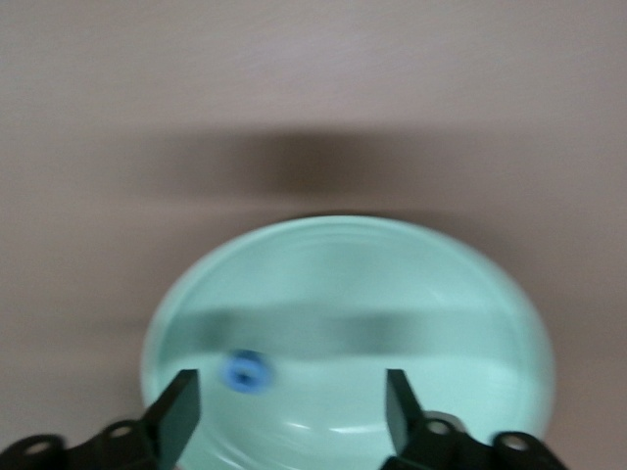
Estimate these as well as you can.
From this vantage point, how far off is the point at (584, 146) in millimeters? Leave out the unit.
176
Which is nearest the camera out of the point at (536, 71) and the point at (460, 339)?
point at (536, 71)
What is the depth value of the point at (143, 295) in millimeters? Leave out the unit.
209
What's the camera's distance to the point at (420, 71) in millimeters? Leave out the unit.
168
